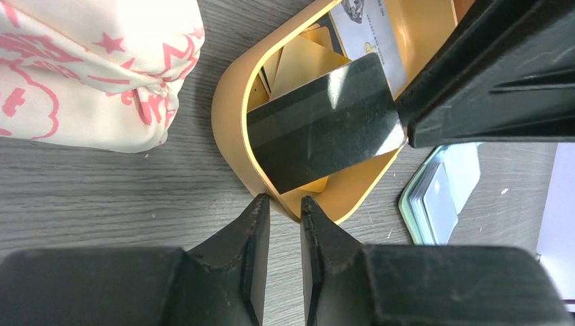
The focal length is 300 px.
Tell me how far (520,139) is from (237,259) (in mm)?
130

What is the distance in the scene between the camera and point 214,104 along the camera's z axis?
0.147 meters

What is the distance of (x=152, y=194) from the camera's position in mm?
144

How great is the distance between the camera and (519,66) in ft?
0.357

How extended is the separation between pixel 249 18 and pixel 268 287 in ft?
0.548

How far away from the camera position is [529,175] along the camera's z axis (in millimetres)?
530

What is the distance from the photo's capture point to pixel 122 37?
0.075 m

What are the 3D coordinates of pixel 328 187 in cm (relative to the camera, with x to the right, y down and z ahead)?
(2.7, 1.6, 19.3)

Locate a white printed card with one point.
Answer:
(364, 26)

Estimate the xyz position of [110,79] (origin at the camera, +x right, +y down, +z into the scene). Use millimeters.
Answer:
(-50, -23, 82)

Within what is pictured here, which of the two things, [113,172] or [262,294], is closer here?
[262,294]

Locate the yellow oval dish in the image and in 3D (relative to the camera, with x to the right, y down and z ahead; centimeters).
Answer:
(227,136), at (-2.7, -1.2, 13.6)

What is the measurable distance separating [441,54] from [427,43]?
0.113 meters

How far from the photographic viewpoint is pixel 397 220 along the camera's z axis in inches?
11.11

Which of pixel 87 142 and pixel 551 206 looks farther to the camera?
pixel 551 206

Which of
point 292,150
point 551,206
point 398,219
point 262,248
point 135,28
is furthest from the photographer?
point 551,206

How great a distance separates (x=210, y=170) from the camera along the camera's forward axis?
161mm

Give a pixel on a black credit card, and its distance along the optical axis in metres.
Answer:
(319,122), 0.142 metres

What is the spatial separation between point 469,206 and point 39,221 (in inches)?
16.99

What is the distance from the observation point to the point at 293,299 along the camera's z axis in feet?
0.700
